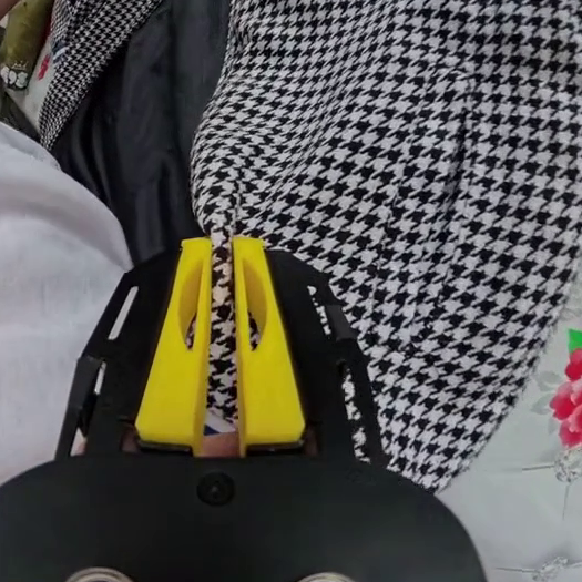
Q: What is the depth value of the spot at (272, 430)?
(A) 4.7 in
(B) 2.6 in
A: B
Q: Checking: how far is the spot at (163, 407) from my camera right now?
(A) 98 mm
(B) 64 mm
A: B
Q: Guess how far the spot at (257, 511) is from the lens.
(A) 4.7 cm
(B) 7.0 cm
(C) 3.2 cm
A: A
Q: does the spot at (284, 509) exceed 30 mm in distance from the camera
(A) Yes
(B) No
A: A
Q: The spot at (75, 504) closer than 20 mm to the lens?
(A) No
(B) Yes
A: A
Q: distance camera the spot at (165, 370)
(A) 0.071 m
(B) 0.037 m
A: A
